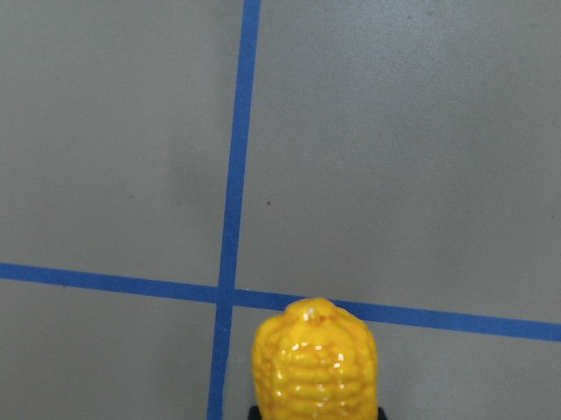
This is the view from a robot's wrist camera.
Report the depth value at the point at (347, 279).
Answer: 0.232 m
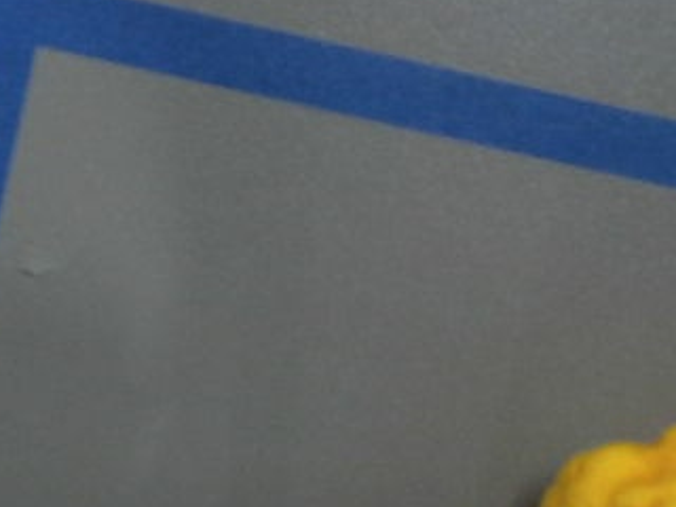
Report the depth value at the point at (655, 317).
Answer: 0.146 m
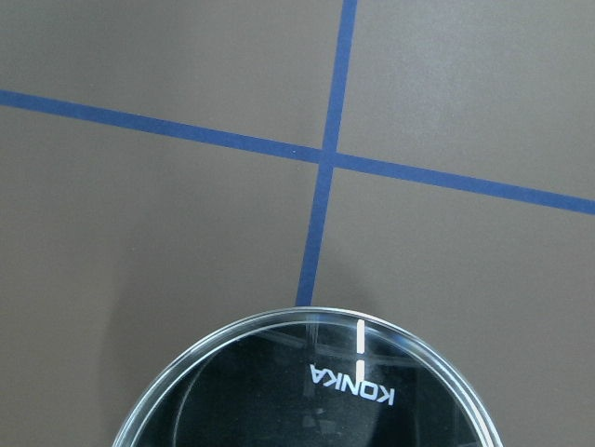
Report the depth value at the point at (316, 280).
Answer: 0.281 m
